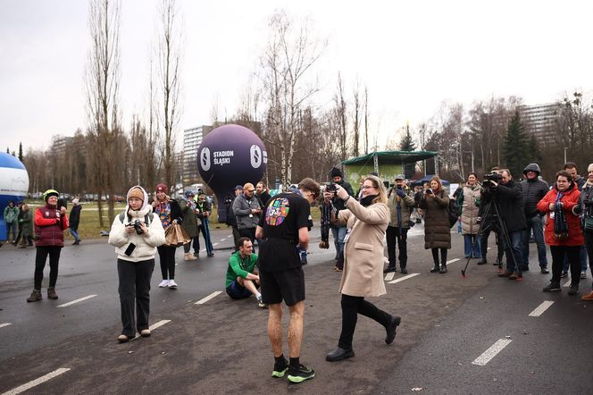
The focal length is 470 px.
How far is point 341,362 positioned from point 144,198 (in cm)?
307

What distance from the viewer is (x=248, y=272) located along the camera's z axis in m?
7.48

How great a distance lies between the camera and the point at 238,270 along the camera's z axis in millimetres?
7246

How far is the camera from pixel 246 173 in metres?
21.8

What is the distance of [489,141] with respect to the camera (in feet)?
226

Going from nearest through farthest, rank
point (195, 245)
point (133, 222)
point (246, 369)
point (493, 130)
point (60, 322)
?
point (246, 369) < point (133, 222) < point (60, 322) < point (195, 245) < point (493, 130)

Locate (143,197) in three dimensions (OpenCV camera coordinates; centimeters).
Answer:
(-189, 1, 576)

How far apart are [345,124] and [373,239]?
38.1 m

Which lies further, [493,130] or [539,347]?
[493,130]

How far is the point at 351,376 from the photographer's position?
4.18m

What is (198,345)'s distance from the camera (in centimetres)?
528

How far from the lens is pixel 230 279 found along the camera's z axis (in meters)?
7.52

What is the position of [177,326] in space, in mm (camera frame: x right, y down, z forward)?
(-1560, 1689, 6098)

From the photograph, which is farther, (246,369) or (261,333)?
(261,333)

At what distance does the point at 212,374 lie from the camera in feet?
14.3

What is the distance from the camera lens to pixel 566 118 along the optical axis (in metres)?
57.6

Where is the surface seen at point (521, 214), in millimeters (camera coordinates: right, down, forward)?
(4056, 314, 8414)

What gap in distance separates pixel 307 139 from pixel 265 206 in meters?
37.3

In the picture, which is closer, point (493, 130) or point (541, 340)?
point (541, 340)

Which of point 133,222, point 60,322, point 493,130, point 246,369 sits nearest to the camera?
point 246,369

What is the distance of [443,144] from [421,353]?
70.2 meters

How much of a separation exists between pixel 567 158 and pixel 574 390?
191 ft

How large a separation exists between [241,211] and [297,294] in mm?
5880
